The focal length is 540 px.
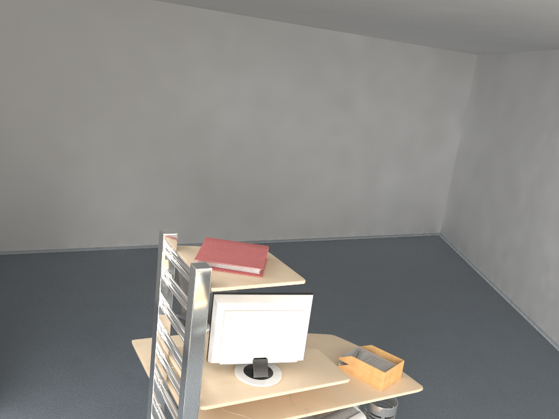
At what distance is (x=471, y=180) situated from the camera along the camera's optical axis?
837 cm

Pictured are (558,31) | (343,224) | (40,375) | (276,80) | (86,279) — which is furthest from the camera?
(343,224)

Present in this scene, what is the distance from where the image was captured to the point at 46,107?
598 centimetres

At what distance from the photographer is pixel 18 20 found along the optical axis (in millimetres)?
5638

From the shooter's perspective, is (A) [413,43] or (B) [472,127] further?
(B) [472,127]

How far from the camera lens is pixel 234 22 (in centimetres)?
673

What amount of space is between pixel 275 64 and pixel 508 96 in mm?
3181

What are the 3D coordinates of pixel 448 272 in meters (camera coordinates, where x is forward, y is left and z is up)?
(7.52, -2.32, -0.87)

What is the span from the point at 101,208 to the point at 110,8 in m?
2.30

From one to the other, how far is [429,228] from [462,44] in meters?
3.29

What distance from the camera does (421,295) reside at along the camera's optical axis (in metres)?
6.57

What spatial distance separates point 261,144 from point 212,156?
2.35 feet

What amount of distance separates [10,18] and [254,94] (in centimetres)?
292

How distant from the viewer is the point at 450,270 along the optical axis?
7640 millimetres

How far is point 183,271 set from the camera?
8.15 feet

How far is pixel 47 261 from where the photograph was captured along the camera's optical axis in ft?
20.1

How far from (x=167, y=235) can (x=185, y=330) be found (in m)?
0.51

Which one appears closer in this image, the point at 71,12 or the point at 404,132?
the point at 71,12

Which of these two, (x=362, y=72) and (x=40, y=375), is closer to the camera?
(x=40, y=375)

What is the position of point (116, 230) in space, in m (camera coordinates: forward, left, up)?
(6.74, 2.04, -0.27)

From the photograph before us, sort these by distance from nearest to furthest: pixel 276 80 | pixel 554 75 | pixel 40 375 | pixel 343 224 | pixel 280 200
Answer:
pixel 40 375 < pixel 554 75 < pixel 276 80 < pixel 280 200 < pixel 343 224

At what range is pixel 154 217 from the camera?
6929mm

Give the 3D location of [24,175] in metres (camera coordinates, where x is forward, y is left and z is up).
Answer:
(6.06, 2.87, 0.39)
